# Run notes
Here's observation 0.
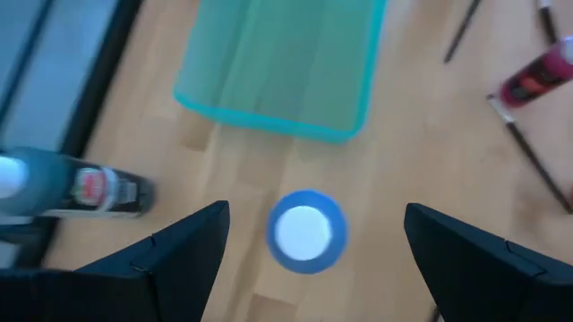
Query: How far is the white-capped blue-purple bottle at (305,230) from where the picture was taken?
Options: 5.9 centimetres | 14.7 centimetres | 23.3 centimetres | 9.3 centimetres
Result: 14.7 centimetres
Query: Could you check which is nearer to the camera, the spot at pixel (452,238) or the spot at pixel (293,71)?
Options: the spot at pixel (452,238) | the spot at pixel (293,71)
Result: the spot at pixel (452,238)
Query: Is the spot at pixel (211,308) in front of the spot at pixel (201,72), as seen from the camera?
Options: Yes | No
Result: Yes
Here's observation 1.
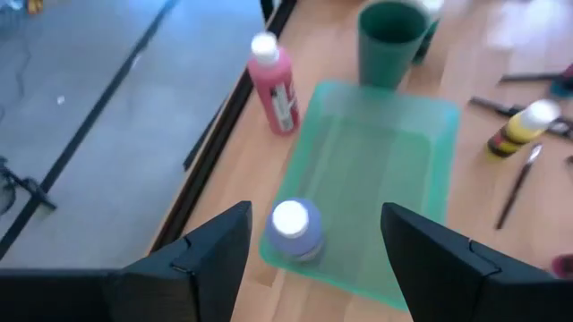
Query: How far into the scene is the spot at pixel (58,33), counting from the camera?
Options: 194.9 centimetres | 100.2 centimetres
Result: 194.9 centimetres
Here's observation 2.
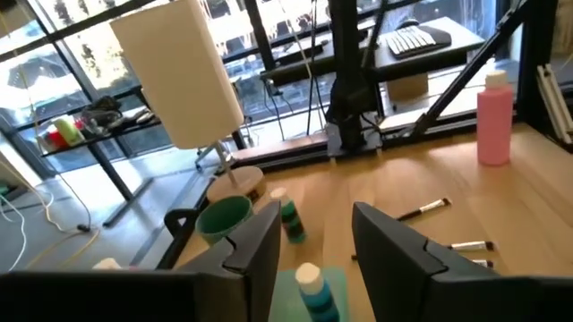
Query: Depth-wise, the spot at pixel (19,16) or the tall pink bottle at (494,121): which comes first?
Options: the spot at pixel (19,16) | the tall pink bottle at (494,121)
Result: the tall pink bottle at (494,121)
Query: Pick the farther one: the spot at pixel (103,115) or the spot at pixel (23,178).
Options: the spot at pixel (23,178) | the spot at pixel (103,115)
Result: the spot at pixel (23,178)
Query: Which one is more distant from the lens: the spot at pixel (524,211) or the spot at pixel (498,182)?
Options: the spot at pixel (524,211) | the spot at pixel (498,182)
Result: the spot at pixel (498,182)
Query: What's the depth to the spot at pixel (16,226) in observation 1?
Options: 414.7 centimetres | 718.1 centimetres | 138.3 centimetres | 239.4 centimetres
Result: 138.3 centimetres
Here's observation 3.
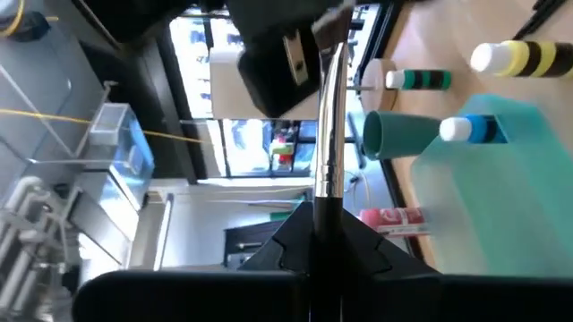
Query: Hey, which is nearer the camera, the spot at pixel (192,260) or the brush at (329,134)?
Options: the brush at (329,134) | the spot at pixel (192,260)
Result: the brush at (329,134)
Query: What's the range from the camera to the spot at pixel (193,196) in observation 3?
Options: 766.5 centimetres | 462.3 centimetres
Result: 462.3 centimetres
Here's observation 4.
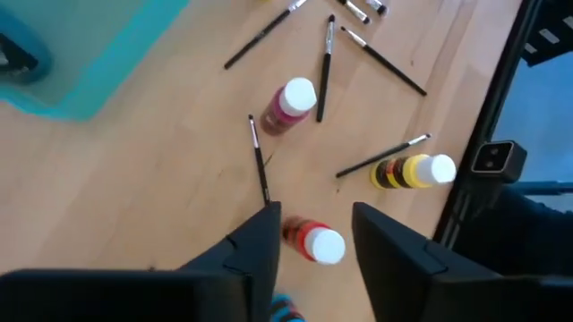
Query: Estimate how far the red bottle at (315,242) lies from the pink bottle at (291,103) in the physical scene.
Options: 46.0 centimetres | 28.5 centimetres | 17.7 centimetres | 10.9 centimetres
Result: 10.9 centimetres
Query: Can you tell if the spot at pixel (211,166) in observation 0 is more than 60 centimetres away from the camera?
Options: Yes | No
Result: No
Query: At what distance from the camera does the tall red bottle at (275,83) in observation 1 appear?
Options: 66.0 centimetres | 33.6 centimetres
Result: 33.6 centimetres
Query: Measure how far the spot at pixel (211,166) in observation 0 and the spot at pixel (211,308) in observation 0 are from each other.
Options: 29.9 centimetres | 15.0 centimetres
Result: 15.0 centimetres
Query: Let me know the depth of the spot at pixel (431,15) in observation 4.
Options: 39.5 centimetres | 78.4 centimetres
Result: 39.5 centimetres
